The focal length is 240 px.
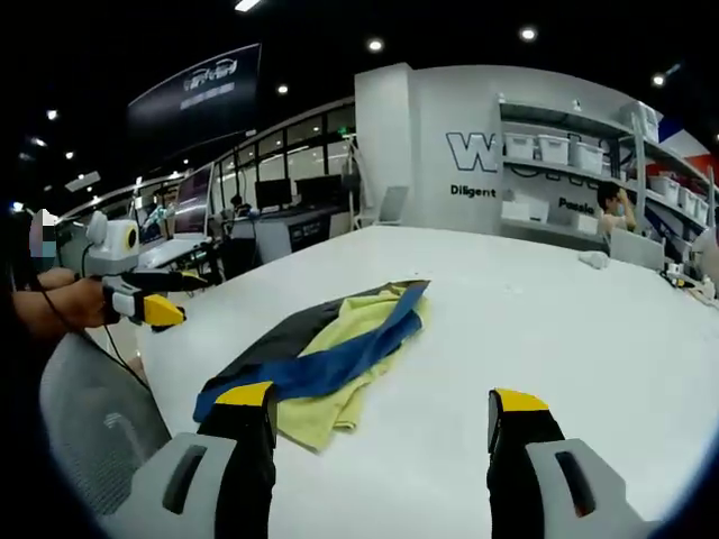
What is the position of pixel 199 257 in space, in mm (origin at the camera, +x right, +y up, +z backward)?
(-2813, 379, -3099)

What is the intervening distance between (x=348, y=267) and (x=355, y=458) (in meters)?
0.53

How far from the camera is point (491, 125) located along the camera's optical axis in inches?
77.21

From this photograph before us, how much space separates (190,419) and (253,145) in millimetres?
5800

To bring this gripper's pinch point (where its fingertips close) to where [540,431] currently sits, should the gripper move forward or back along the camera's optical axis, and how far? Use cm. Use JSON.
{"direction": "back", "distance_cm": 7.2}

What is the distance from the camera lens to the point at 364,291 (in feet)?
1.69

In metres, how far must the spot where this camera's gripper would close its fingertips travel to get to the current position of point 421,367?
0.18

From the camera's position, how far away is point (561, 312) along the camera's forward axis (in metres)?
0.37

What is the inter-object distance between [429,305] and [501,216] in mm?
1813

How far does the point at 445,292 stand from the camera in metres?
0.49

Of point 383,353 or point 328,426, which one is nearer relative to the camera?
point 328,426

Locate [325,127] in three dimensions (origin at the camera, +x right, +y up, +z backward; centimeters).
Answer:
(-80.5, 260.3, -336.1)

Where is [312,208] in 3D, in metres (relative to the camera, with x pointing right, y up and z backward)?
(-0.705, 0.857, -2.647)

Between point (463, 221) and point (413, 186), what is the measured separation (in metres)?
0.69

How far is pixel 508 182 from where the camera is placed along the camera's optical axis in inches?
83.55

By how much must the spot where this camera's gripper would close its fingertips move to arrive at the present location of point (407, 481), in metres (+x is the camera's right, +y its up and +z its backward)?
(0.019, -0.120, -0.024)

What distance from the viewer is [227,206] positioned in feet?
17.27

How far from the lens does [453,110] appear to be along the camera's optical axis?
2090 millimetres

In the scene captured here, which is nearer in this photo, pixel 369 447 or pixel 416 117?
pixel 369 447

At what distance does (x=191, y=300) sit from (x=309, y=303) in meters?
0.37

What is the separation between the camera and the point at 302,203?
10.364 ft

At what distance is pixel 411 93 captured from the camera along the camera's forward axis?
2078 millimetres

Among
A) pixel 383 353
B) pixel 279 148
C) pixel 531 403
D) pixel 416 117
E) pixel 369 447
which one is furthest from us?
pixel 279 148

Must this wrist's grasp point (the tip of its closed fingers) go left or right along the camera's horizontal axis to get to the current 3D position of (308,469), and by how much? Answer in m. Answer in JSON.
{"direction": "left", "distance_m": 0.071}

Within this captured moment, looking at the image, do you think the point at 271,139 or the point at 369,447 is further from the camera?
the point at 271,139

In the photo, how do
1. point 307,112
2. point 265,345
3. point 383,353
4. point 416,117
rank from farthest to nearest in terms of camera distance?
point 307,112, point 416,117, point 265,345, point 383,353

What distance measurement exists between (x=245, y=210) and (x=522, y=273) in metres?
4.44
